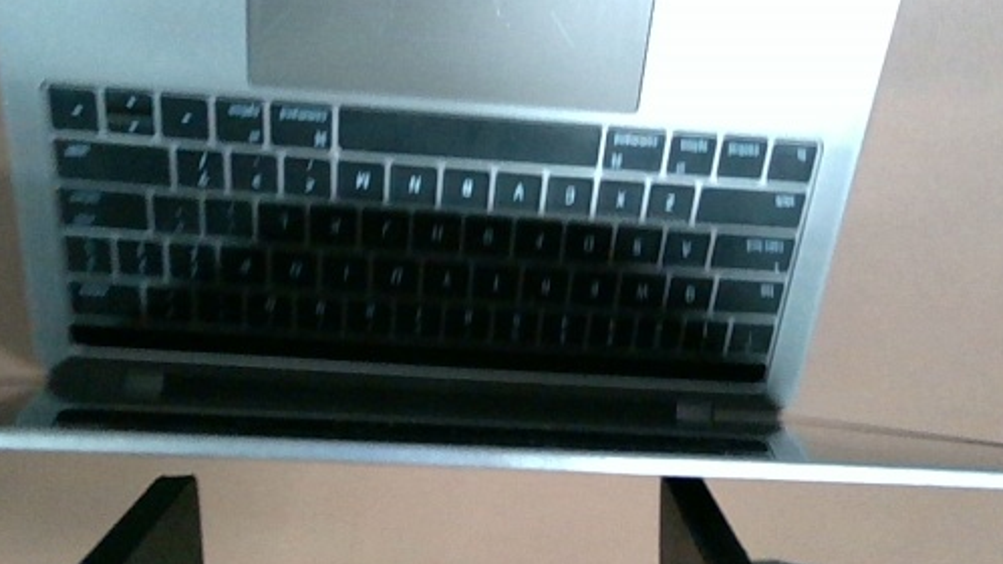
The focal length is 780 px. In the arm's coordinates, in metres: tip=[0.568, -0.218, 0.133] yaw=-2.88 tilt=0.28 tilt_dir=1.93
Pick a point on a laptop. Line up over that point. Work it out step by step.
Laptop: pixel (421, 129)
Spot straight below the gripper: (444, 232)
Offset right in the picture ≈ -0.006 m
Offset up in the picture ≈ 0.040 m
Picture right, in the arm's axes = (cos(yaw), sin(yaw)) = (cos(-2.88), sin(-2.88)) = (-0.966, -0.259)
Picture up, in the arm's axes = (-sin(yaw), cos(yaw)) = (0.259, -0.966)
Move = offset right × picture right + offset up × picture up = -0.006 × (-0.966, -0.259) + 0.040 × (0.259, -0.966) = (0.016, -0.037) m
Target = tip + move = (0.568, -0.218) + (0.016, -0.037) = (0.584, -0.255) m
Distance to move = √(0.016² + (-0.037)²) = 0.040 m
Lined up before the move (within 0.02 m)? 0.040 ≥ 0.02, so no
